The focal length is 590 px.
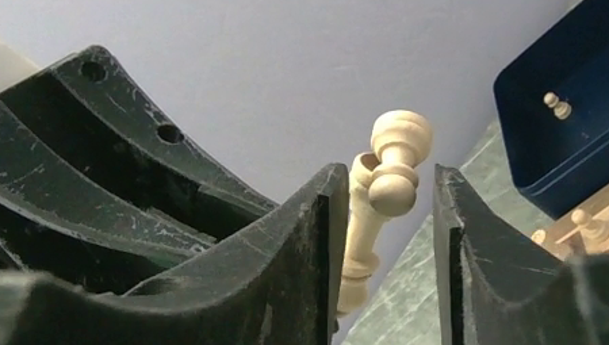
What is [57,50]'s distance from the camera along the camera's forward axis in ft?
1.88

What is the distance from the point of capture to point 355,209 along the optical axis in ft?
0.54

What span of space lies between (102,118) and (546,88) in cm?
48.0

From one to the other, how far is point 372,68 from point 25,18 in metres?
0.33

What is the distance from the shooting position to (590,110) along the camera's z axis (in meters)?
0.50

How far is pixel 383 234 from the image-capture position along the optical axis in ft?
2.17

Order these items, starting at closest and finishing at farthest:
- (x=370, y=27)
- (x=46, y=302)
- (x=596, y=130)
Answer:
(x=46, y=302) < (x=596, y=130) < (x=370, y=27)

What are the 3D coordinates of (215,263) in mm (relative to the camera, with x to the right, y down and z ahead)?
(-12, 13, 91)

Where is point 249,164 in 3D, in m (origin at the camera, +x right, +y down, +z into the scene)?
(-0.054, -0.010, 0.626)

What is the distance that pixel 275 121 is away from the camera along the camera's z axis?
624 millimetres

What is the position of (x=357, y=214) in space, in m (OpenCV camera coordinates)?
(0.015, 0.011, 0.163)

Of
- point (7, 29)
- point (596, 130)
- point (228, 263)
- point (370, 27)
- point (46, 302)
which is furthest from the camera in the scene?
point (370, 27)

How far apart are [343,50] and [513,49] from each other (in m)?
0.21

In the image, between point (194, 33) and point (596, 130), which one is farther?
point (194, 33)

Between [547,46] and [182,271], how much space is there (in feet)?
1.74

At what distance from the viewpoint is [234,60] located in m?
0.60

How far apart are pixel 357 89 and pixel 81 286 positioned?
47.2cm

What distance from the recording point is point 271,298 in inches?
3.28

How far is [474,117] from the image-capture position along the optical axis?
666mm

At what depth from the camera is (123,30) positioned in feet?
1.90

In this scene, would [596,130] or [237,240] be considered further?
[596,130]

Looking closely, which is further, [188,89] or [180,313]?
[188,89]

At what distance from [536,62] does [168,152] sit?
45.0 centimetres
